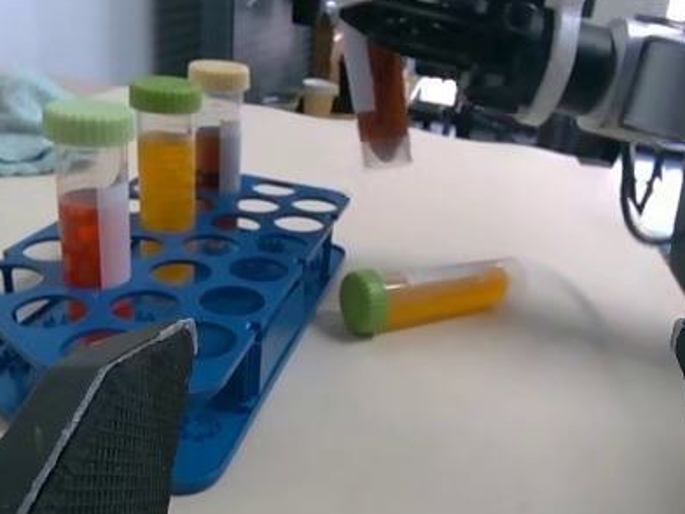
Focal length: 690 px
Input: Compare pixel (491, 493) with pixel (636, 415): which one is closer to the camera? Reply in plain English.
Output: The nearer to the camera, of pixel (491, 493) and pixel (636, 415), is pixel (491, 493).
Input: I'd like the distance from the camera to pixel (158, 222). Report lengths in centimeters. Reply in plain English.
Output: The camera sees pixel (158, 222) at a depth of 35.9 cm.
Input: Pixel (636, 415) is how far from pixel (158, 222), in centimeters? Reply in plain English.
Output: distance from pixel (158, 222) to pixel (636, 415) is roughly 25.6 cm
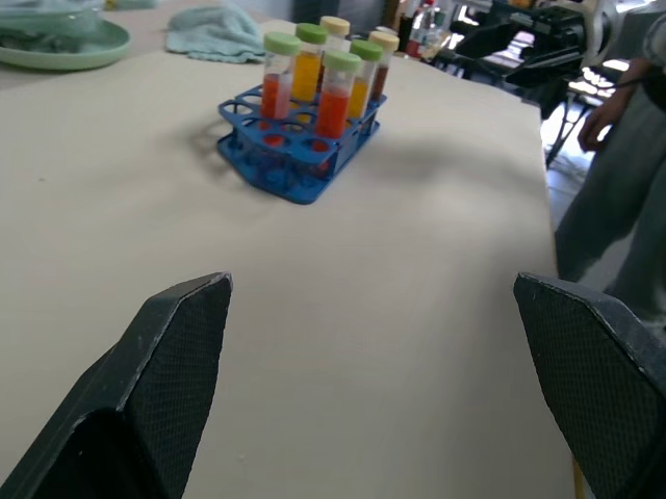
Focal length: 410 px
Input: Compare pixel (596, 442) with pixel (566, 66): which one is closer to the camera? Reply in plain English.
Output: The nearer to the camera, of pixel (596, 442) and pixel (566, 66), is pixel (596, 442).
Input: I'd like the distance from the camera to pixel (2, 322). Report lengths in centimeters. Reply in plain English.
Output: The camera sees pixel (2, 322) at a depth of 22.9 cm.
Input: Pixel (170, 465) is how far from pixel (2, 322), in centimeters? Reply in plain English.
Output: distance from pixel (2, 322) to pixel (170, 465) is roughly 23.0 cm
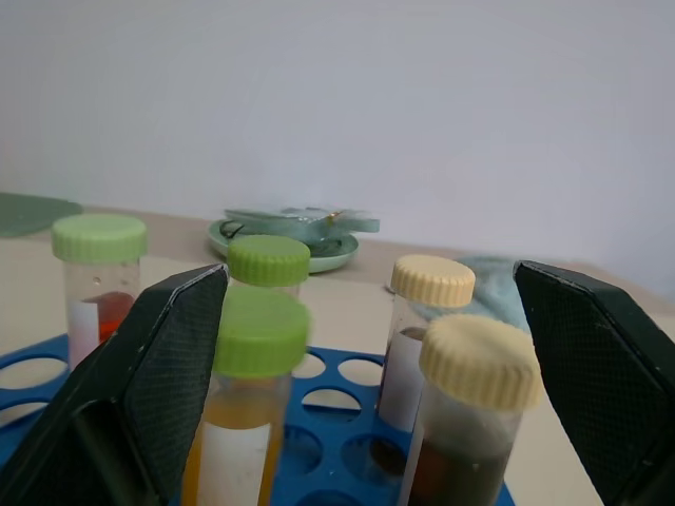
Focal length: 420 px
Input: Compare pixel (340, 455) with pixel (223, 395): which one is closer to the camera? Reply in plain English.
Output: The nearer to the camera, of pixel (340, 455) and pixel (223, 395), is pixel (223, 395).
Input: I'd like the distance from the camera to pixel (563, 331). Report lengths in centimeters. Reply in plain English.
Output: The camera sees pixel (563, 331) at a depth of 7.9 cm.
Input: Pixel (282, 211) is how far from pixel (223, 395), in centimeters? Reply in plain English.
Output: distance from pixel (223, 395) to pixel (282, 211) is roughly 47.6 cm
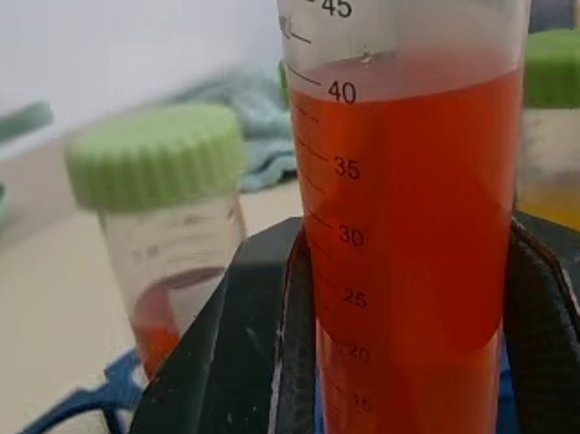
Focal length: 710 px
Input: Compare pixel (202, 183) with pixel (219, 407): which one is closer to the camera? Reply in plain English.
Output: The nearer to the camera, of pixel (202, 183) and pixel (219, 407), is pixel (219, 407).
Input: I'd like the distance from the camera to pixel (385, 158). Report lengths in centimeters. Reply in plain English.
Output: The camera sees pixel (385, 158) at a depth of 7.3 cm.
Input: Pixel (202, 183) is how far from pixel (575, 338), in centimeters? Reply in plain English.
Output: distance from pixel (575, 338) to pixel (202, 183) is roughly 8.3 cm
